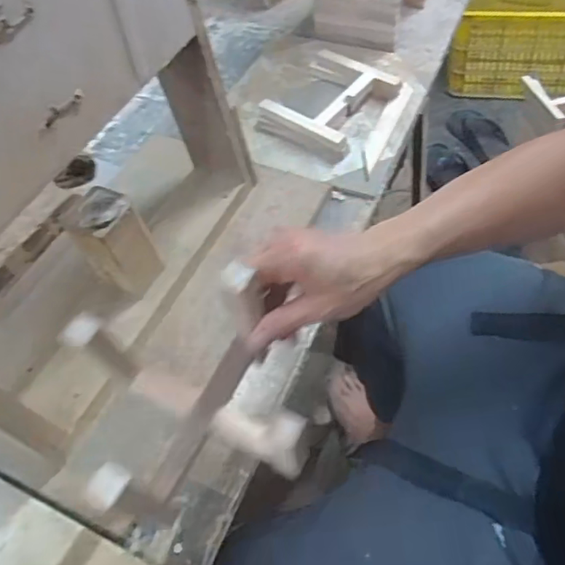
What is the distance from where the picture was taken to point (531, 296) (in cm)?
60.7

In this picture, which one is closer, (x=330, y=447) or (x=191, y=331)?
(x=191, y=331)

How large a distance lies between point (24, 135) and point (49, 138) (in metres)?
0.022

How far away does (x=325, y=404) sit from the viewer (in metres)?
1.090

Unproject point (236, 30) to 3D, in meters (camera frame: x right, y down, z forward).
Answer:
(-0.083, -0.461, 0.965)

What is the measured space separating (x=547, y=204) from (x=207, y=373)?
1.247 ft

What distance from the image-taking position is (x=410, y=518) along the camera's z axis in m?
0.533

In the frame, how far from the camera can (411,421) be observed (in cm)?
58.4

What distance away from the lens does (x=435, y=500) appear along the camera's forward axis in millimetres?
536

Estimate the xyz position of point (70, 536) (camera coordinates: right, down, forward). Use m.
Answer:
(-0.193, 0.232, 0.546)

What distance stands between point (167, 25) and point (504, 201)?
1.136 ft

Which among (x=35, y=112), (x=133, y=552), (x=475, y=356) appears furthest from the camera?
(x=475, y=356)

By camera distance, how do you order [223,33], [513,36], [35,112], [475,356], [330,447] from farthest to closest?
[513,36]
[330,447]
[223,33]
[475,356]
[35,112]

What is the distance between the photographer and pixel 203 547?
20.88 inches

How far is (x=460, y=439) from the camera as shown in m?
0.563

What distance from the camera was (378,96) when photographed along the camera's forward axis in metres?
0.798

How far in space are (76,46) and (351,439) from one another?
87.0 cm

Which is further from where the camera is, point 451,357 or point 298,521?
point 451,357

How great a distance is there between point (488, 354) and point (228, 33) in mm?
734

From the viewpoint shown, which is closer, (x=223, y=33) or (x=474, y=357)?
(x=474, y=357)

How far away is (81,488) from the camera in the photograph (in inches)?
22.22

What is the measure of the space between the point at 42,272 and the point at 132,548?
34.1 centimetres

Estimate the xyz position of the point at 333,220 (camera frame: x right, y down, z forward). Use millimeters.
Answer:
(69, -82, 710)
